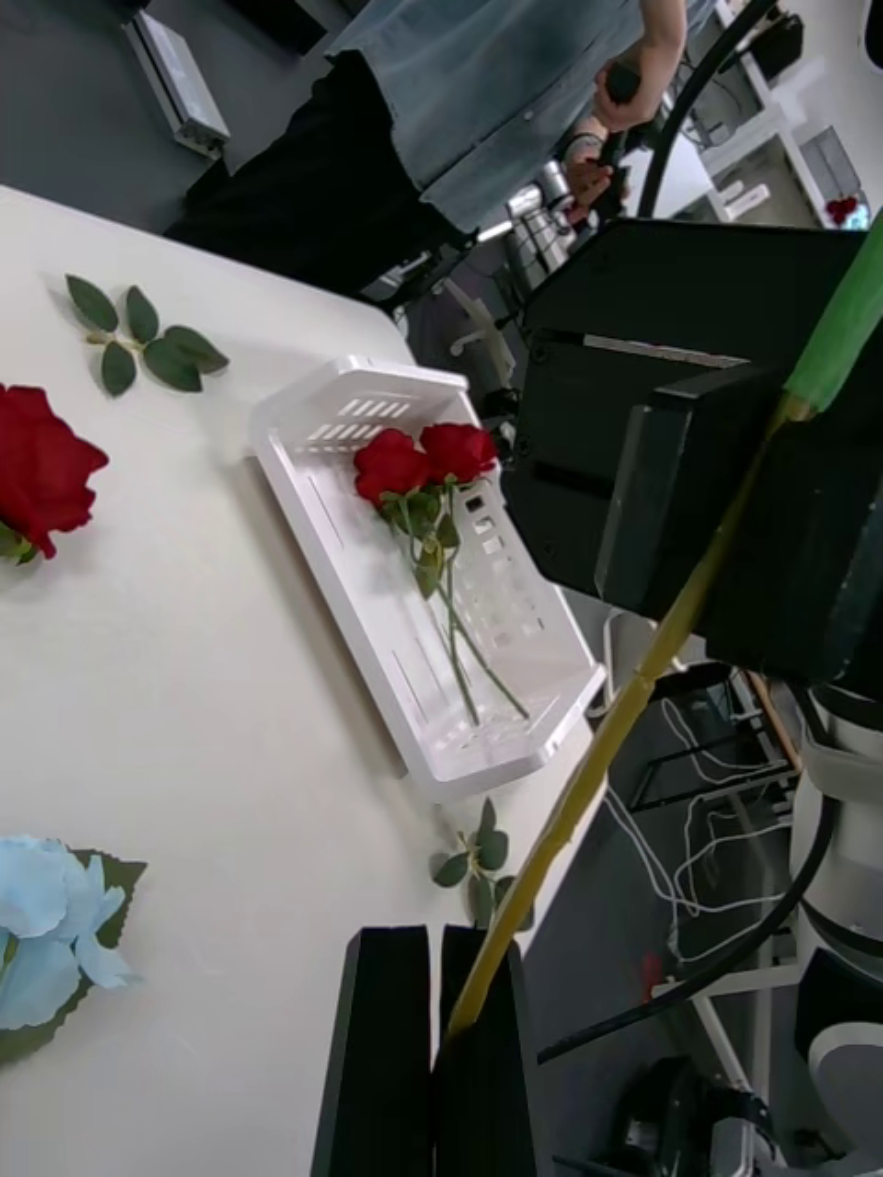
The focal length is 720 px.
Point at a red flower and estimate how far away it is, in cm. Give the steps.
Location: (460, 451)
Endpoints: (458, 425), (458, 482)
Apparent size = 482 − 425 = 57 px
Physical size ≈ 5.6 cm
Distance = focal length × physical size ÷ apparent size = 720 × 5.6 ÷ 57 = 70.7 cm
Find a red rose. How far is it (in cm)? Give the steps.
Location: (390, 460)
Endpoints: (355, 482), (419, 450)
Apparent size = √((419 − 355)² + (482 − 450)²) = 72 px
Physical size ≈ 7.0 cm
Distance = focal length × physical size ÷ apparent size = 720 × 7.0 ÷ 72 = 70.0 cm
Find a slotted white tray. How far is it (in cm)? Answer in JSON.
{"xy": [308, 444], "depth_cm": 66.4}
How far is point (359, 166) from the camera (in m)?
1.185
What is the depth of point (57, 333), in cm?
49.6
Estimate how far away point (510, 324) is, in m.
4.166
